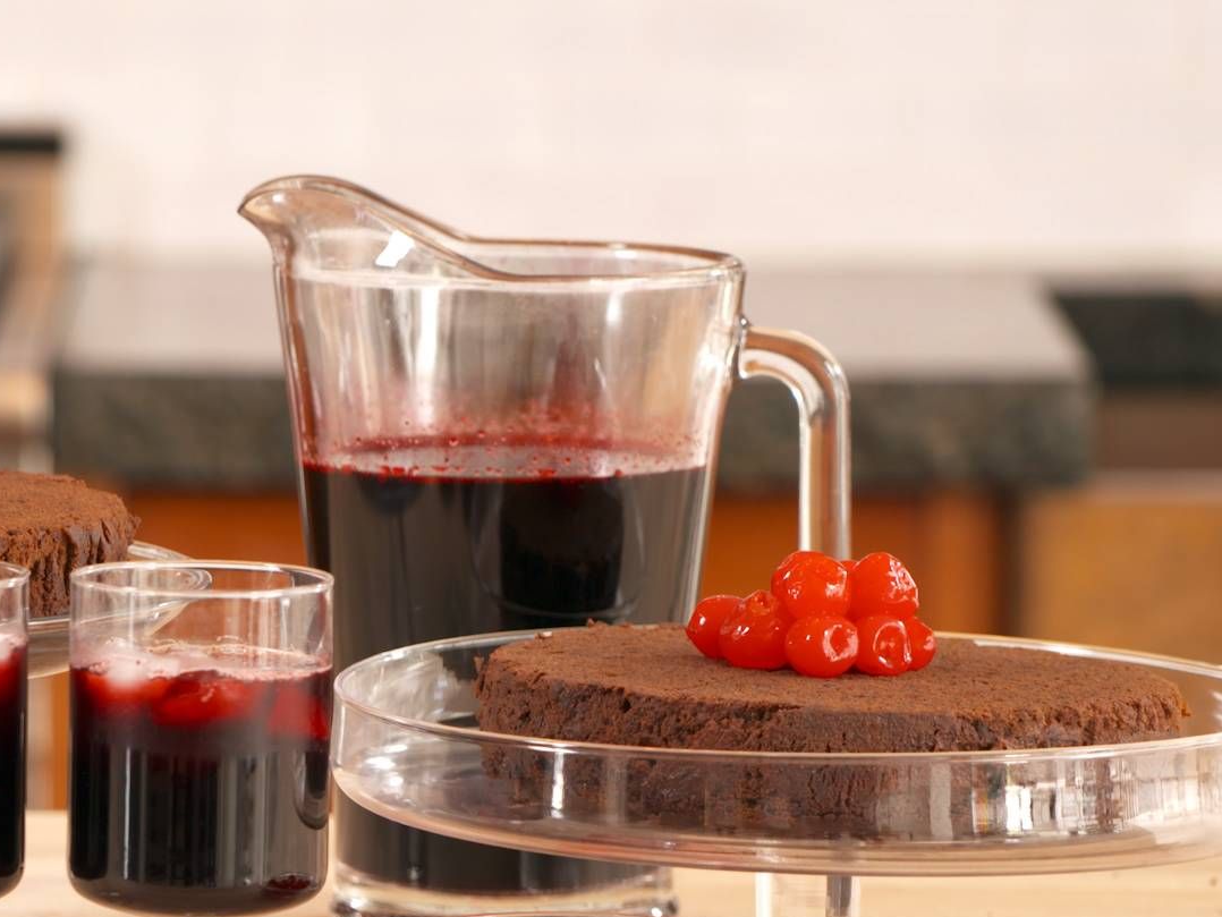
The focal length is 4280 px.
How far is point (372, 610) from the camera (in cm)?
143.9
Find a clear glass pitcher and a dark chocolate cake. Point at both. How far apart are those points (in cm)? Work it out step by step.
Clear glass pitcher: pixel (510, 472), depth ≈ 141.4 cm
Dark chocolate cake: pixel (805, 718), depth ≈ 121.9 cm
Gap in the image plane ≈ 10.9 cm
Depth gap = 141.4 - 121.9 = 19.5 cm
Total distance = √(gap in the image plane² + depth gap²) = √(10.9² + 19.5²) = 22.3 cm
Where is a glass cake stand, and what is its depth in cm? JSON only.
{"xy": [824, 822], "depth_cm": 119.7}
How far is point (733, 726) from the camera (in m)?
1.232
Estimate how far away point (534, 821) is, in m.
1.213
